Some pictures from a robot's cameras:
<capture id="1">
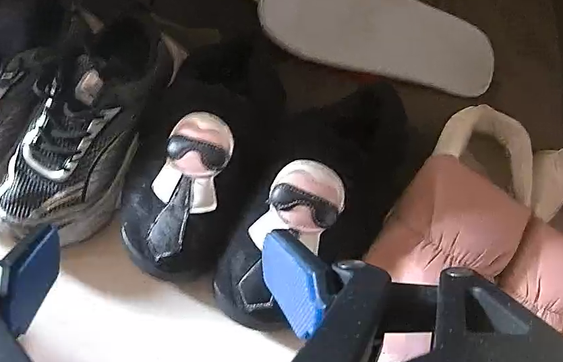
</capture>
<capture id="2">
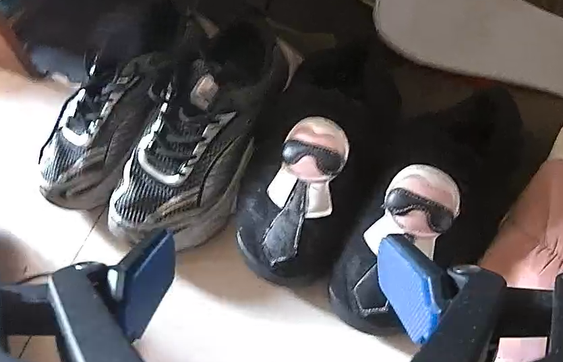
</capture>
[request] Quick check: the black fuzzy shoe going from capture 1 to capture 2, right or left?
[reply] Right.
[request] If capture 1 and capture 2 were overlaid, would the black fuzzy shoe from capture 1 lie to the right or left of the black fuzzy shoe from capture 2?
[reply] Left.
